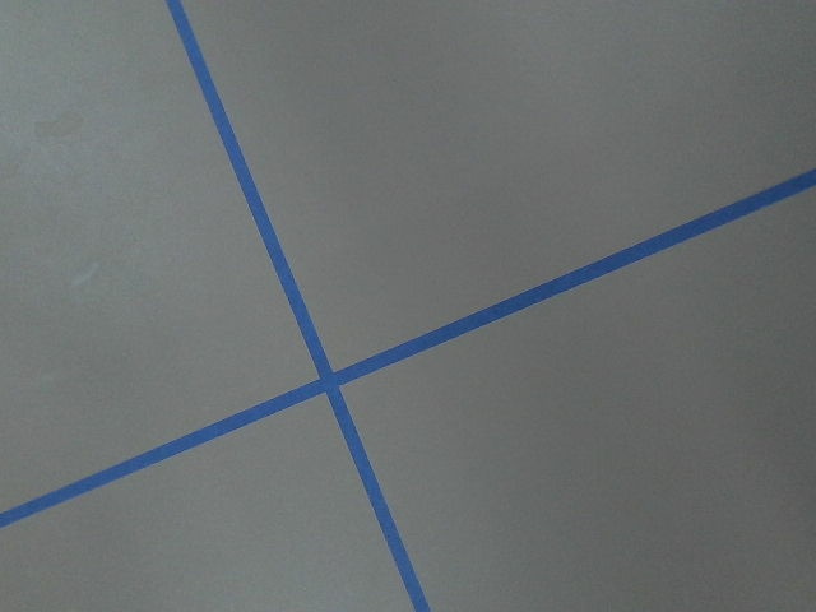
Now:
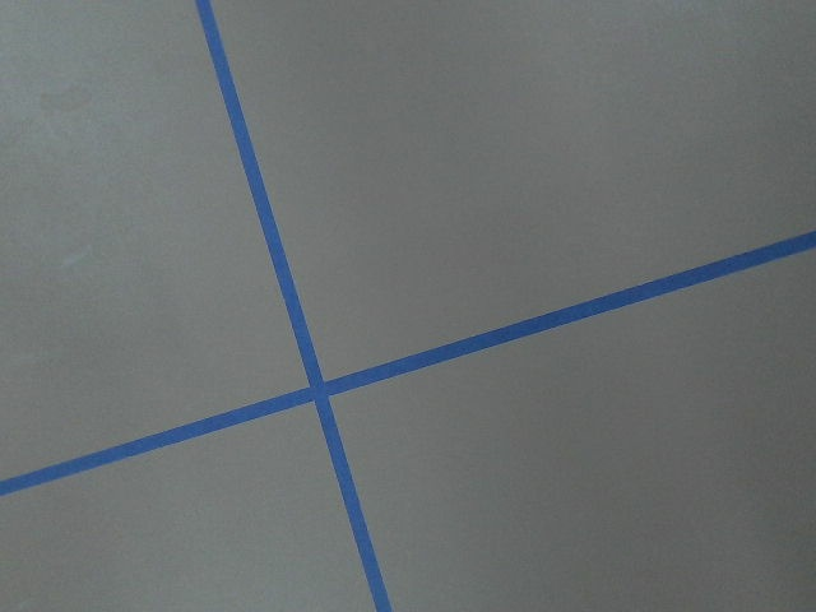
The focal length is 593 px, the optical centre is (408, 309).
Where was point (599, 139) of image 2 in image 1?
[579, 107]
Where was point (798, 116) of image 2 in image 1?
[774, 62]
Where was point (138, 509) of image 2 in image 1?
[166, 514]
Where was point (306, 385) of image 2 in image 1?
[316, 378]
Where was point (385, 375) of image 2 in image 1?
[392, 360]
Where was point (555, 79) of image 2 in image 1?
[529, 53]
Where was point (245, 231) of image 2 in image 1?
[243, 234]
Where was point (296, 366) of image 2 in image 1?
[305, 360]
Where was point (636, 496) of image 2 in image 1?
[651, 454]
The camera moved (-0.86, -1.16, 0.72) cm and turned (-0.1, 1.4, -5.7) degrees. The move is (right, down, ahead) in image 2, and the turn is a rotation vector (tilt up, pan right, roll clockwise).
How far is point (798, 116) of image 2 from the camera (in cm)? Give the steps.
Match in image 1: (774, 62)
Lens distortion: small
Without the rotation = (774, 62) rotated by (0.1, -1.4, 5.7) degrees = (777, 101)
Shift in x = 777 − 798 = -21 px
Pixels from centre = 777 − 408 = 369 px
Depth = (focal length × move right − pixels from centre × move ahead) / shift = (593 × (-0.86) − 369 × 0.72) / (-21) = (-509.98 − 265.68) / (-21) = -775.66 / (-21) = 36.9 cm
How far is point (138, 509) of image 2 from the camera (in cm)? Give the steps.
Match in image 1: (166, 514)
Lens distortion: small
Without the rotation = (166, 514) rotated by (0.1, -1.4, 5.7) degrees = (130, 489)
Shift in y = 489 − 509 = -20 px
Pixels from centre = 489 − 309 = 180 px
Depth = (focal length × move down − pixels from centre × move ahead) / shift = (593 × (-1.16) − 180 × 0.72) / (-20) = (-687.88 − 129.6) / (-20) = -817.48 / (-20) = 40.9 cm
